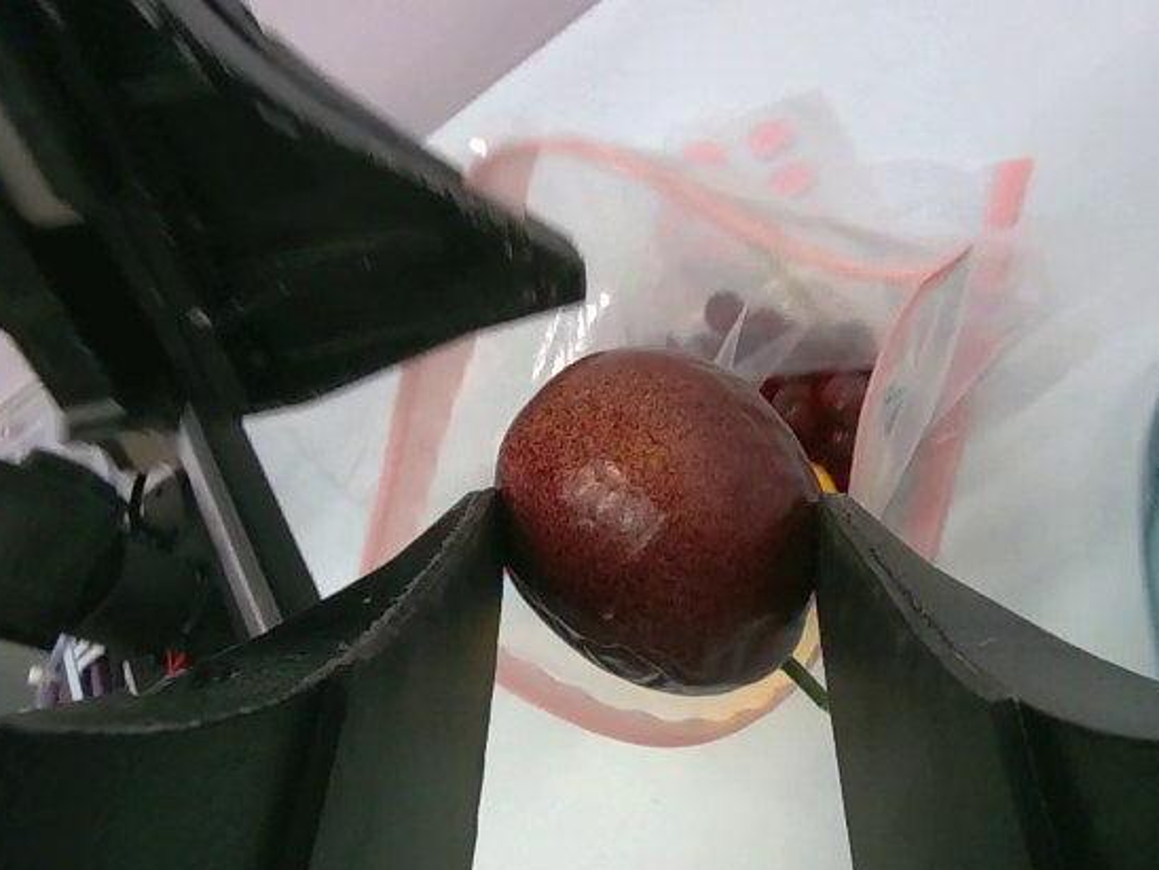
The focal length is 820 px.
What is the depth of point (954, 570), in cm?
37.4
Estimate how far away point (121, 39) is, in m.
0.14
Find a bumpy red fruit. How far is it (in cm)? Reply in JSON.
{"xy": [660, 496], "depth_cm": 12.9}
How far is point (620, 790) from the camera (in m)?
0.37
